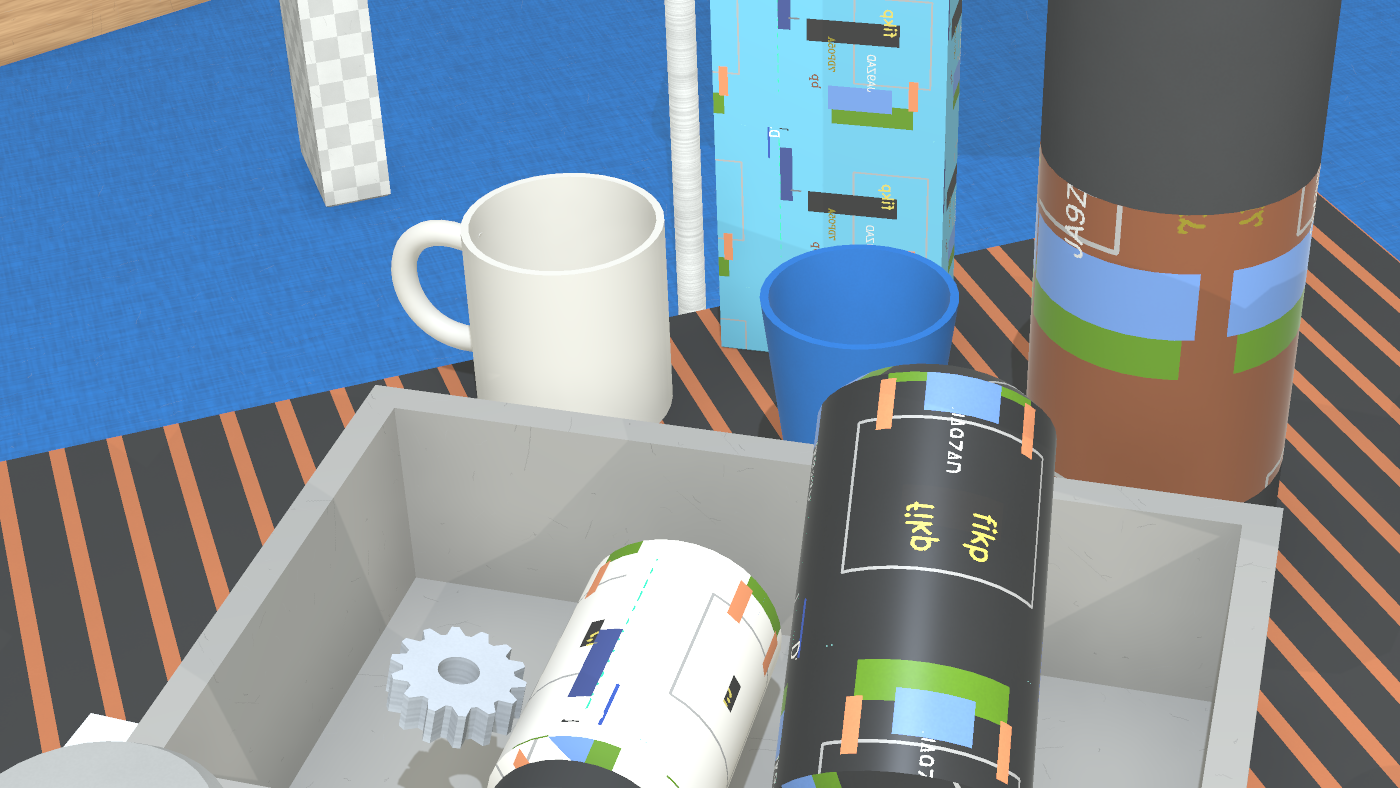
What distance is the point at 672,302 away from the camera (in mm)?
2457

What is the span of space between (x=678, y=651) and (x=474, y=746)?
96 millimetres

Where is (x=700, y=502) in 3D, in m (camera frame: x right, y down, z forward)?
(0.000, 0.035, 0.774)

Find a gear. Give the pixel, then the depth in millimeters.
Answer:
(455, 687), 683 millimeters

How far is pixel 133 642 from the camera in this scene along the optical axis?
811 mm

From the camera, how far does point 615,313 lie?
86.5 centimetres

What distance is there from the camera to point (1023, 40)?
9.637ft

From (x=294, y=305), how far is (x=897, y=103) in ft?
5.515

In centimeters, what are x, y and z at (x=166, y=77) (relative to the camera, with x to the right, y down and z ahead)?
(-66.0, -39.1, 293.1)

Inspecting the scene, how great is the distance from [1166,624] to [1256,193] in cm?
13.9

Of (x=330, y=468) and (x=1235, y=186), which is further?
(x=330, y=468)

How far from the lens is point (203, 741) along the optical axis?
67.8 cm

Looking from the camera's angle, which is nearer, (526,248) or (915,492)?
(915,492)

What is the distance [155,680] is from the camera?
79.4cm

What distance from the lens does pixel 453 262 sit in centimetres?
253.8

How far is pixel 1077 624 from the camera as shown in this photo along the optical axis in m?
0.759

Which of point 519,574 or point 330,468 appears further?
point 519,574

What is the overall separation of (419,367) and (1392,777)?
1.714m
